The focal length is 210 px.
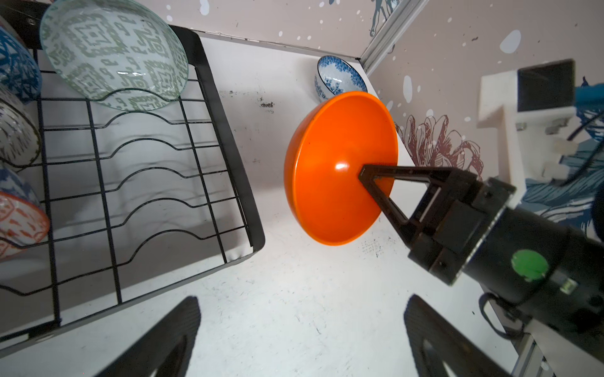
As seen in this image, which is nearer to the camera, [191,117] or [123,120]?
[123,120]

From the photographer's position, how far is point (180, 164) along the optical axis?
271 millimetres

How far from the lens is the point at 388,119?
0.176m

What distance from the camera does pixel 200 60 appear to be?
29.7 centimetres

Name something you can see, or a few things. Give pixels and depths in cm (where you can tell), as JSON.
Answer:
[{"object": "grey-green bowl", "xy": [114, 55], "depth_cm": 25.3}, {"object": "white lattice bowl", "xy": [16, 137]}]

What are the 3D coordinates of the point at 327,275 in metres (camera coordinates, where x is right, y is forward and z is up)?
(0.038, 0.302, -0.122)

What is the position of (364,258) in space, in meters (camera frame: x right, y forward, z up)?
(0.103, 0.341, -0.112)

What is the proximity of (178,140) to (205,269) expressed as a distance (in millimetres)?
160

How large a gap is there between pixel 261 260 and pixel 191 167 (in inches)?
5.71

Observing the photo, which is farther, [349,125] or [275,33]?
[275,33]

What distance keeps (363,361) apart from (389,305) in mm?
86

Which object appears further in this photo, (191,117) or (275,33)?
(275,33)

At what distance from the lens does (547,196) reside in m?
0.391

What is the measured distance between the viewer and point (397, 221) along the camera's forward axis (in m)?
0.177

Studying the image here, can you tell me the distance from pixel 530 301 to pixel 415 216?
0.073 metres

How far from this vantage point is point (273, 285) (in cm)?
26.5

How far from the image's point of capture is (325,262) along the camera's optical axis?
0.309m

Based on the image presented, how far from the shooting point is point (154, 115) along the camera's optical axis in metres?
0.268
